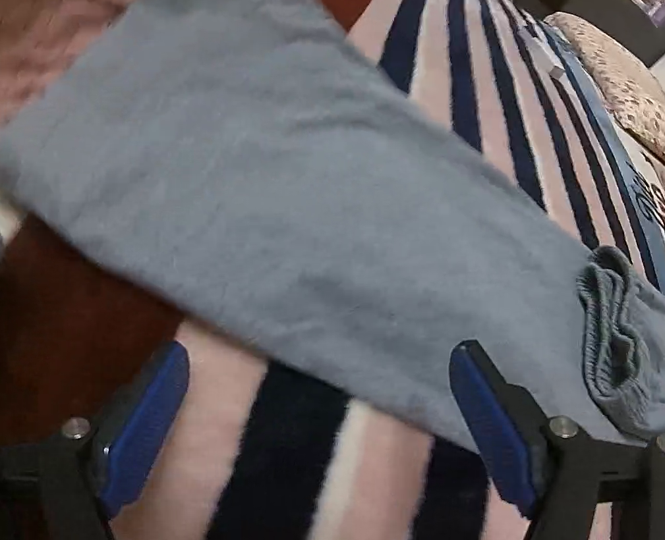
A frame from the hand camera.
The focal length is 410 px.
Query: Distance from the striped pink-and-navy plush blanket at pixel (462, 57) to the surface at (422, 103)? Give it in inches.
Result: Roughly 7.0 in.
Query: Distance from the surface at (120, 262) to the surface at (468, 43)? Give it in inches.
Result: Roughly 19.8 in.
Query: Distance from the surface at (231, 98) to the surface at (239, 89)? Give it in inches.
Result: Roughly 0.3 in.
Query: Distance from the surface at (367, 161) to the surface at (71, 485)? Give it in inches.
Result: Roughly 7.3 in.
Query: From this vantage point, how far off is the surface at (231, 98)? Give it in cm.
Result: Roughly 16.8 cm.
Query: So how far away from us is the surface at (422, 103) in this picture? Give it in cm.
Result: That's 29.1 cm.
